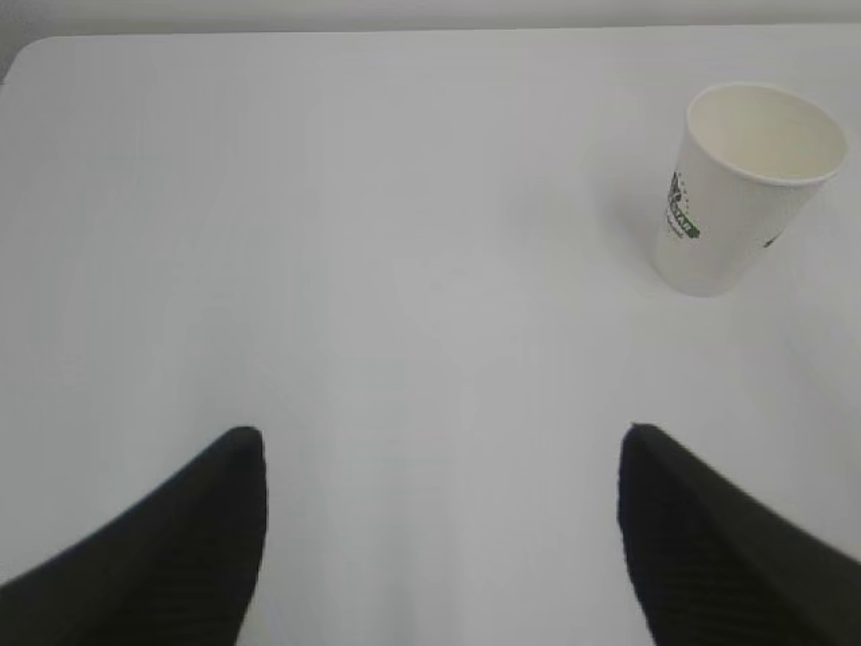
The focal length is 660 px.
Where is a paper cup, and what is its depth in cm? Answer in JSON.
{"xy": [743, 189], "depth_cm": 35.6}
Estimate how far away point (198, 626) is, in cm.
8.3
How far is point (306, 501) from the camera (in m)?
0.35
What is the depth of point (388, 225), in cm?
47.3
